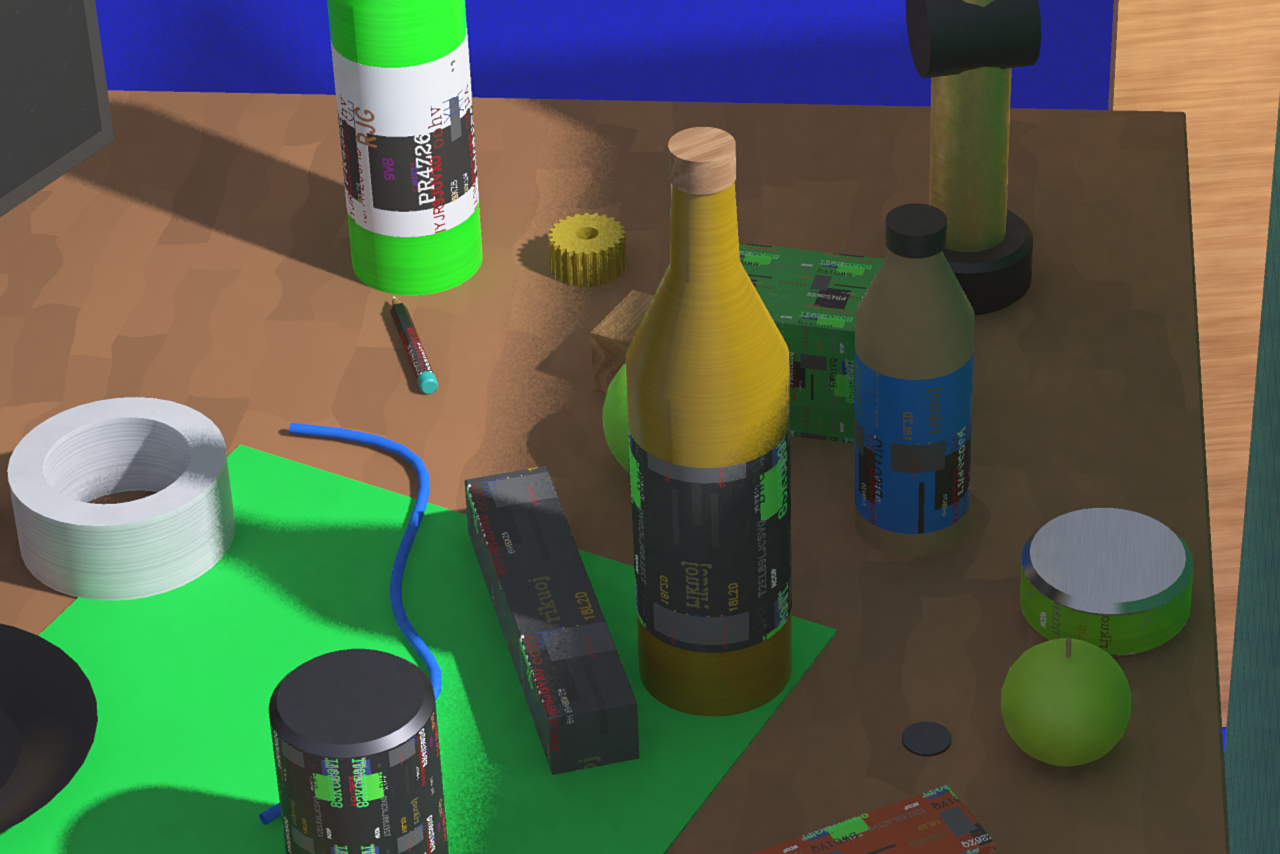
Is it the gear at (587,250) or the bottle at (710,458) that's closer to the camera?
the bottle

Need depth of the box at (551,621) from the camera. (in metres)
1.7 m

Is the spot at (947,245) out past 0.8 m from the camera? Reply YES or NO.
YES

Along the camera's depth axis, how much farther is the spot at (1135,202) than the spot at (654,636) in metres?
0.4 m

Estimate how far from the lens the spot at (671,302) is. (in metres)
1.6 m

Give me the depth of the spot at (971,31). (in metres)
1.9 m

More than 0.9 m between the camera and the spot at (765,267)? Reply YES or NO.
YES

